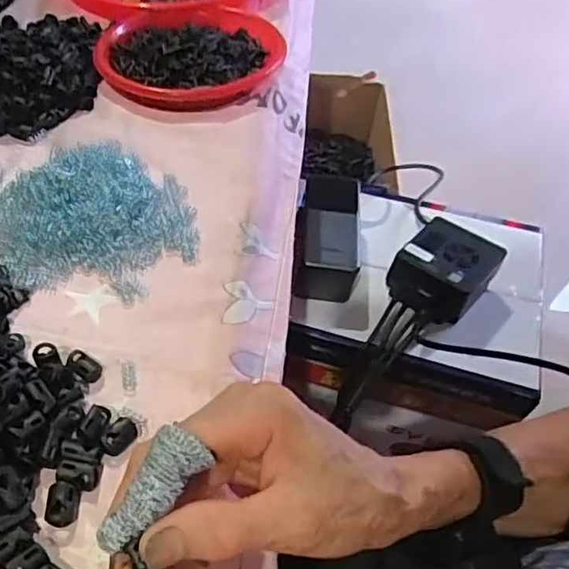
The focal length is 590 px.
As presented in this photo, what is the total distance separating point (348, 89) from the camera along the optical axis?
127.1 centimetres

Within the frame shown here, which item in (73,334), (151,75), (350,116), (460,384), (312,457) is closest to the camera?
(312,457)

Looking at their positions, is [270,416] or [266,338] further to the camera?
[266,338]

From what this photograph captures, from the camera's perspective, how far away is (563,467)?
0.353 meters

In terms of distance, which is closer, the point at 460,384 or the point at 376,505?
the point at 376,505

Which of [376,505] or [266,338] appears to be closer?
[376,505]

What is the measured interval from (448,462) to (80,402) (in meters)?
0.190

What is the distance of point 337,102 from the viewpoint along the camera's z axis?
4.194 feet

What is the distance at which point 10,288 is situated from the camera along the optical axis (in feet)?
1.143

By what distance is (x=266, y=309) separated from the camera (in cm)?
38.8

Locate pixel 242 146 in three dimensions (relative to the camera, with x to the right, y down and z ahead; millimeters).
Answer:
(-37, -108, 486)

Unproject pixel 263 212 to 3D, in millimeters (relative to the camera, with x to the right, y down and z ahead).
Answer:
(-19, -51, 443)

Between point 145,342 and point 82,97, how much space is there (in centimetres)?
25.8

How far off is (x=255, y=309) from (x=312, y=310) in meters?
0.210

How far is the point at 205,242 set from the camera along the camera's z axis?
0.403 m

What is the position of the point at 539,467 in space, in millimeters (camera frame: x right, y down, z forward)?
(133, 101, 350)

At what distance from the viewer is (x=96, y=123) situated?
48.0 centimetres

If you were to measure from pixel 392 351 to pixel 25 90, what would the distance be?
0.391 m

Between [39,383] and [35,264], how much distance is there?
0.340ft

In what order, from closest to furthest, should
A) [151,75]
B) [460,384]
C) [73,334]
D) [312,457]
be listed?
[312,457], [73,334], [151,75], [460,384]

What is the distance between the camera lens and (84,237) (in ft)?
1.243

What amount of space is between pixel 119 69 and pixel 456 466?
1.350 ft

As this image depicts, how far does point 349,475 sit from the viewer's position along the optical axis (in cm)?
23.9
